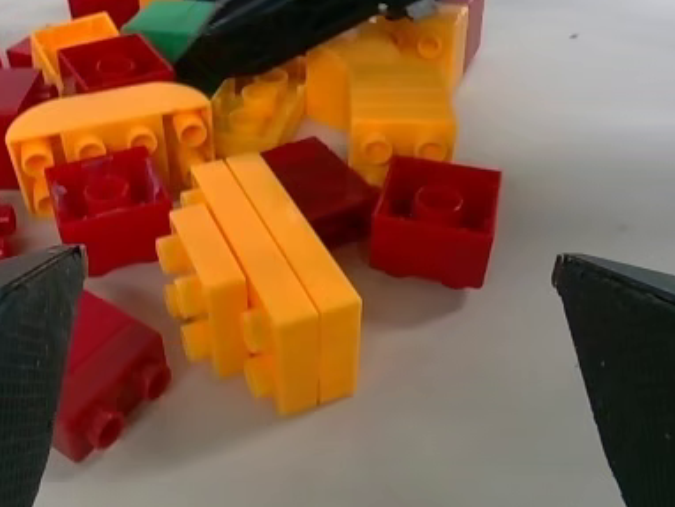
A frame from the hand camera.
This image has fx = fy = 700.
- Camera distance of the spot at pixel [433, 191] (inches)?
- 7.7 in
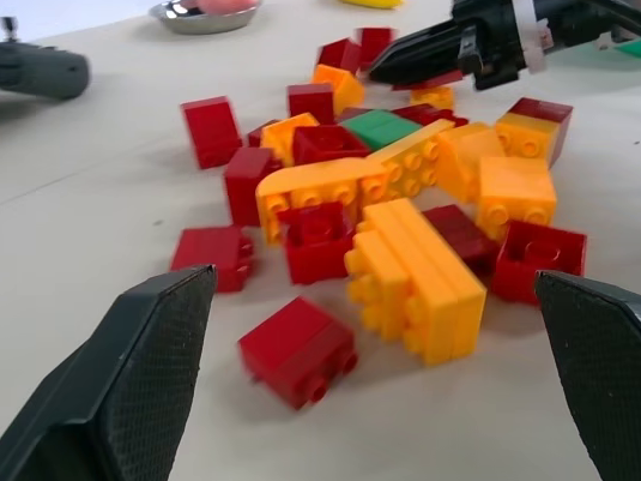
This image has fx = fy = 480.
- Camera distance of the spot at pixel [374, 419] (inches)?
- 6.3 in
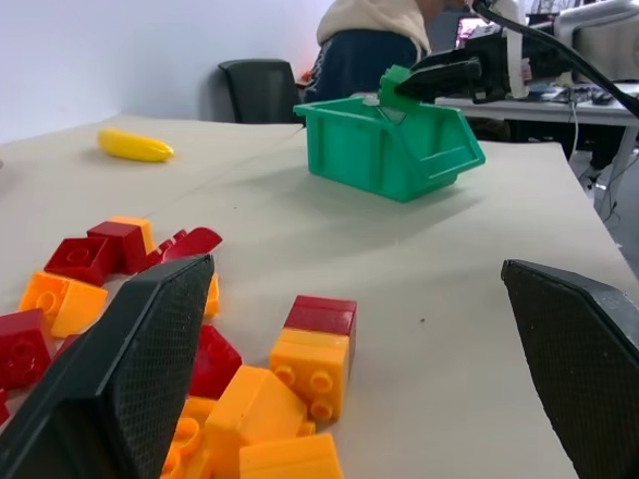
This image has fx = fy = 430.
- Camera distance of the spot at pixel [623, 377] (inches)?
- 2.4 in
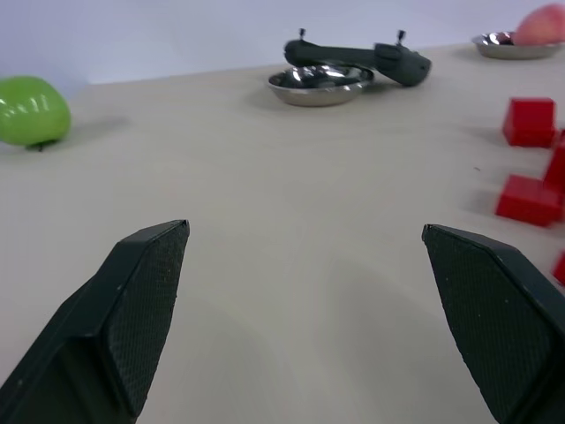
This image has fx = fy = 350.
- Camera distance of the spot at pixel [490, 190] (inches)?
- 9.6 in
